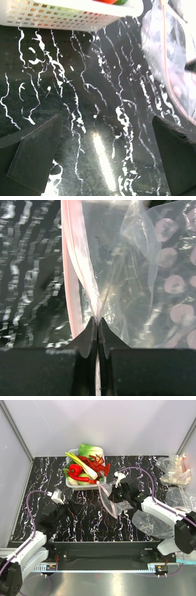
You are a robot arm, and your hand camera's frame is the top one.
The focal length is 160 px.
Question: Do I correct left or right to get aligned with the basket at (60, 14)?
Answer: left

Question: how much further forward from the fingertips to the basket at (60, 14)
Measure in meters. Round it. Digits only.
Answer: 0.16

